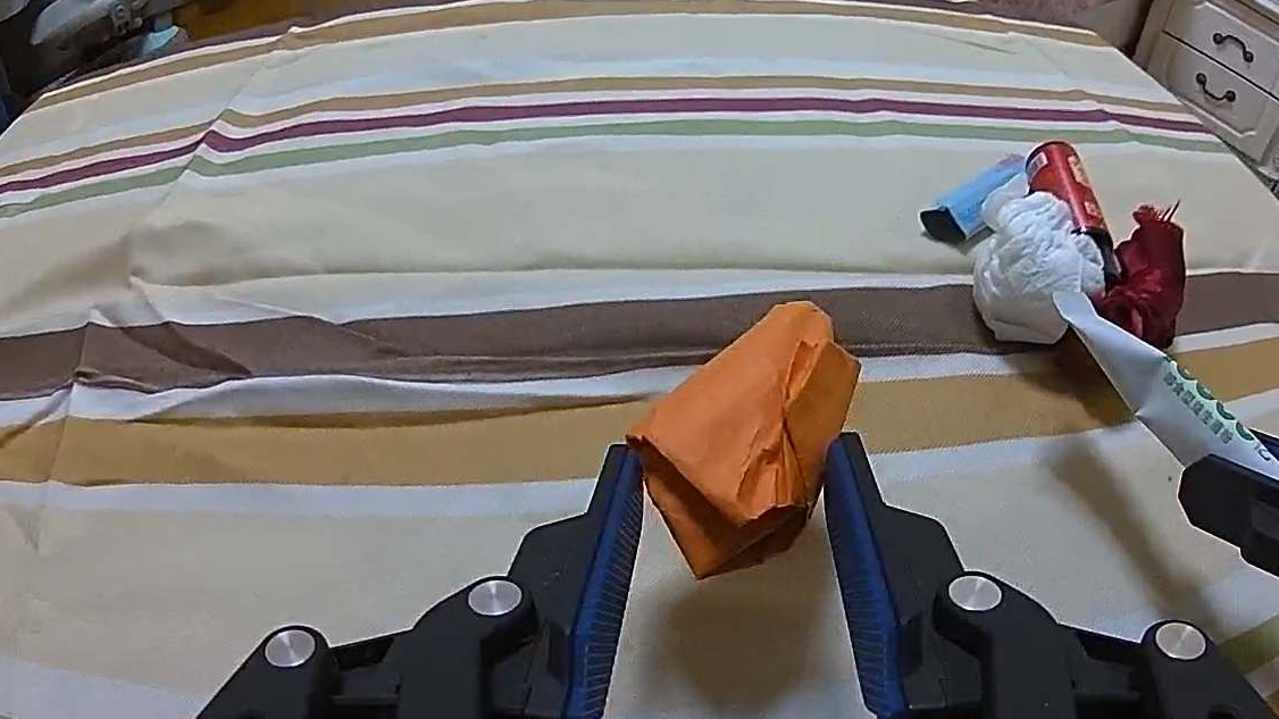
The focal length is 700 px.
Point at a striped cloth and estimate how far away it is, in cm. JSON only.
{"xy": [265, 335], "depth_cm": 17.6}
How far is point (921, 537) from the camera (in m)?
0.092
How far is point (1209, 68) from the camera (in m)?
1.449
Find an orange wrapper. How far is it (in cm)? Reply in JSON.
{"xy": [732, 449], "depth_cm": 11.5}
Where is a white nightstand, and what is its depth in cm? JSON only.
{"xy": [1248, 59], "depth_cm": 135.5}
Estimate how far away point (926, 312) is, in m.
0.211
